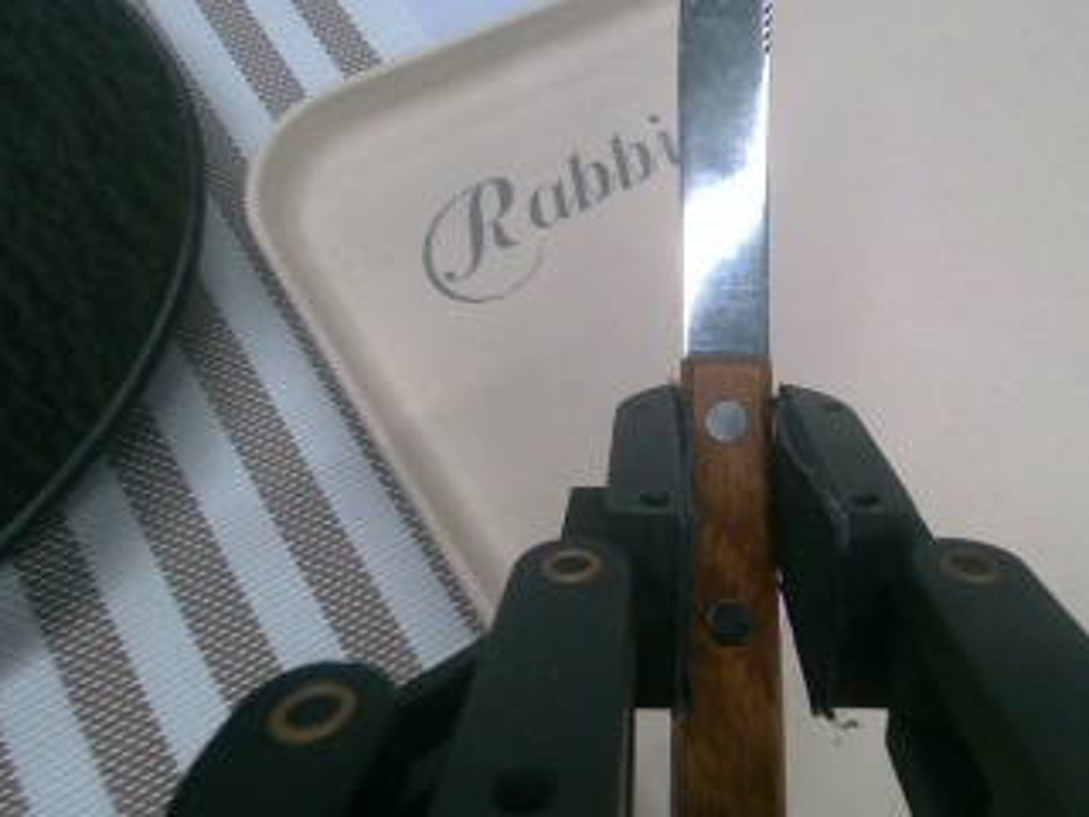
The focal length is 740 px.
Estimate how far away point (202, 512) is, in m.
0.15
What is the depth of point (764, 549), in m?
0.09
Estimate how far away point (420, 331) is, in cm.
17.2
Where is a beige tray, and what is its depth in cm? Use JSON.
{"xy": [1070, 178], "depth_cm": 21.6}
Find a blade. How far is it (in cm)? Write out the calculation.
Pixel: (719, 321)
Opposite edges: (682, 178), (764, 178)
Span in pixels = 764 - 682 = 82 px
Real span ≈ 1.1 cm
Distance = focal length × real span / span in pixels = 740 × 1.1 / 82 = 9.9 cm
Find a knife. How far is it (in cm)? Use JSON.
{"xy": [729, 723], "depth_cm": 8.6}
